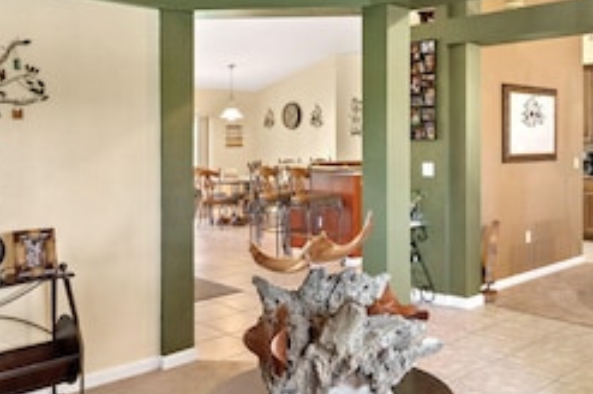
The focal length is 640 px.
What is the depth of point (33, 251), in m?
3.373
